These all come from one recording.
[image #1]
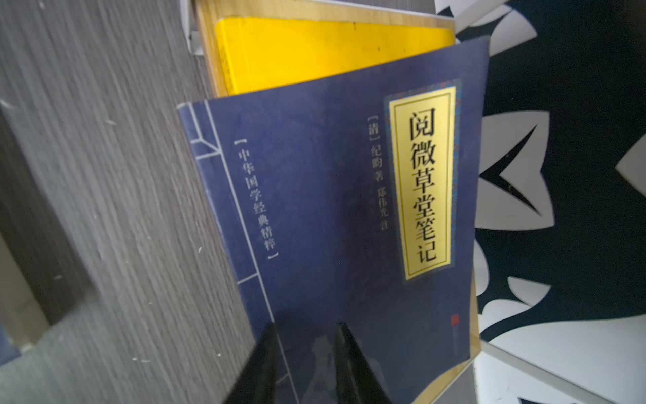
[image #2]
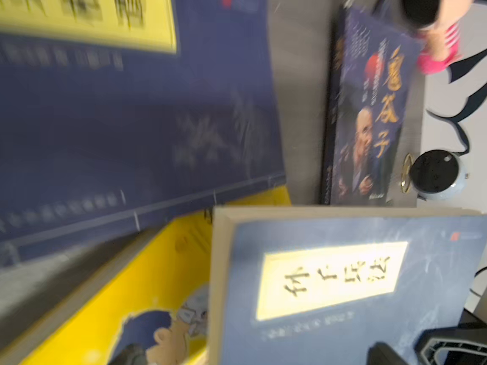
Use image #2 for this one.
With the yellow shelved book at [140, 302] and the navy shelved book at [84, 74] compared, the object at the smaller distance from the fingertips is the yellow shelved book.
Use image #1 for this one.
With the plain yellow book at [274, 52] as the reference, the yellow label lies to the right in the picture.
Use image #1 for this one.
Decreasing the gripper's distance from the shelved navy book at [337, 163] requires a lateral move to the right.
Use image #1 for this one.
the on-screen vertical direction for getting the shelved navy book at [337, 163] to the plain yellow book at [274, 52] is up
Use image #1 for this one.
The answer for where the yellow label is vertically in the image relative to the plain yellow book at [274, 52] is down.
